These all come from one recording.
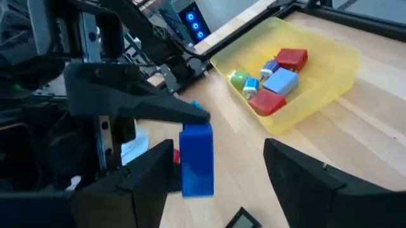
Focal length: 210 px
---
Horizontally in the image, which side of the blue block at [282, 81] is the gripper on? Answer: left
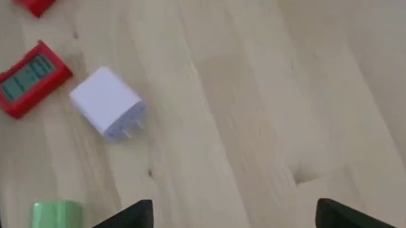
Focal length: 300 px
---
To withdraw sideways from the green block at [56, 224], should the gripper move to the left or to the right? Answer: right
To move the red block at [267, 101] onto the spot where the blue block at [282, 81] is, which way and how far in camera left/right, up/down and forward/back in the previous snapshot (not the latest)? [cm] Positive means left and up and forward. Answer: -3.3, 3.9, 1.1
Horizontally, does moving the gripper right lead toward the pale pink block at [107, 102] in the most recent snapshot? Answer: No.
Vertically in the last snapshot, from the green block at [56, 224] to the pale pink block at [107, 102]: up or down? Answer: up
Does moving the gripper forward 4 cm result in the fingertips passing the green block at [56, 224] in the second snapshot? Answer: No.
